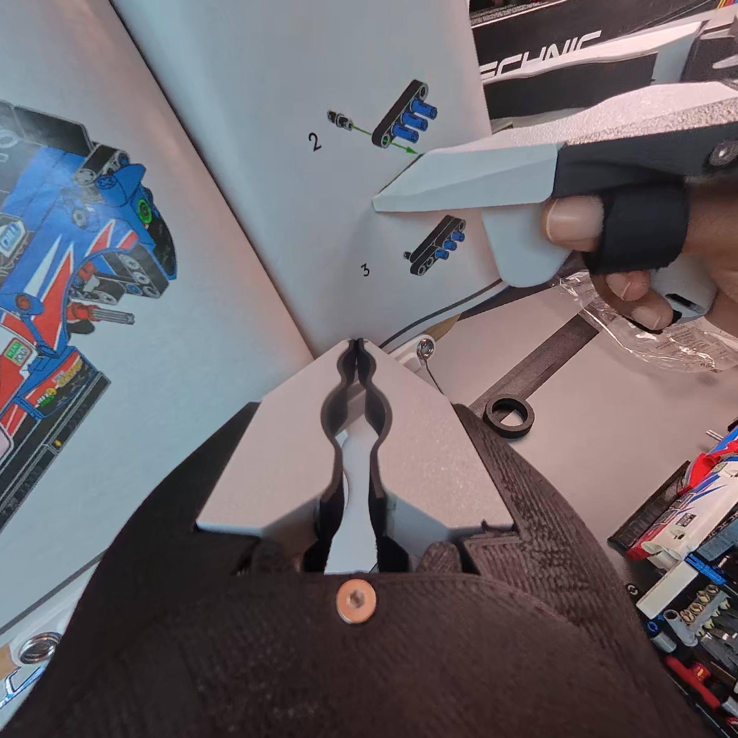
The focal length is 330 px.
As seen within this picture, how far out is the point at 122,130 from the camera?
94mm

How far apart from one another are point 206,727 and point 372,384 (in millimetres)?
79

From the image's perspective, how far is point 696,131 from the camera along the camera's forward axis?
84 millimetres

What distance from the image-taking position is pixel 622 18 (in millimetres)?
252

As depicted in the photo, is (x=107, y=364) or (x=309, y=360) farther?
(x=309, y=360)

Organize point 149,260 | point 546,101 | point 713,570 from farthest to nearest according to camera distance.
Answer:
point 713,570, point 546,101, point 149,260

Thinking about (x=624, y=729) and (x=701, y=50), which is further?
(x=701, y=50)

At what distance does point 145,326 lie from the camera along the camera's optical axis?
0.11 metres

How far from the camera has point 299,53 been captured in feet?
0.36

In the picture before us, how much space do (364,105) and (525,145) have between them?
60 millimetres

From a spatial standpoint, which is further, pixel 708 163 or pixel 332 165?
pixel 332 165

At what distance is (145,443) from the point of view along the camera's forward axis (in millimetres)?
117

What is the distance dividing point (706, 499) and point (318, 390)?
276 millimetres

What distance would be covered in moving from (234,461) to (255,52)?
0.12 metres

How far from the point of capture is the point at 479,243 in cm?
16.4

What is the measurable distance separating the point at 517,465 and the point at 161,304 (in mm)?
115

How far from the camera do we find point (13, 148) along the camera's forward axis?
0.08 metres

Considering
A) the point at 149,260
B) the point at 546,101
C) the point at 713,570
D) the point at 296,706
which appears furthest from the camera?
the point at 713,570

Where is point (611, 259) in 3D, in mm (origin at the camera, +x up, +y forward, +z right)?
(38, 119, 84)

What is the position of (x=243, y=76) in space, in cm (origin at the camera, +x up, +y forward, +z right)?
(9.2, 10.5, -4.0)

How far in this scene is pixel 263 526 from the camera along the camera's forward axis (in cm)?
6.3

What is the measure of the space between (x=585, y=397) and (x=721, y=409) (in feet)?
0.34

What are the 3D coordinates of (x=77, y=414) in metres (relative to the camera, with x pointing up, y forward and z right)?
(-0.015, 0.105, -0.096)
